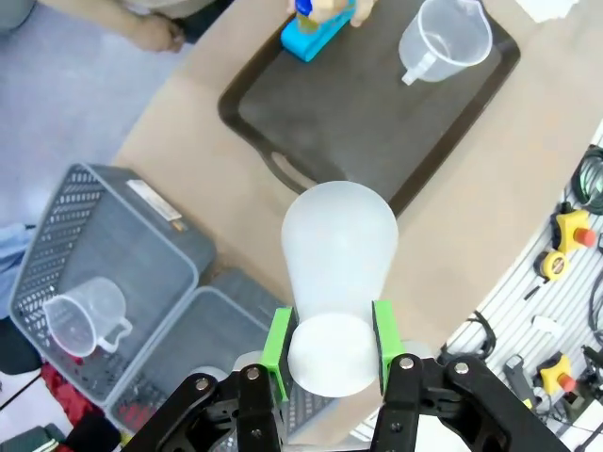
Q1. What's the spatial distance between point (371, 292) and the white translucent conical flask at (339, 253)?
A: 2.9 cm B: 5.8 cm
A1. A

Q2. Is the white translucent conical flask at (339, 253) nearer to the point the photo was taken from than point (454, 91)?
A: No B: Yes
A2. B

Q3. Estimate depth: point (371, 292).
A: 30.5 cm B: 16.2 cm
A3. B

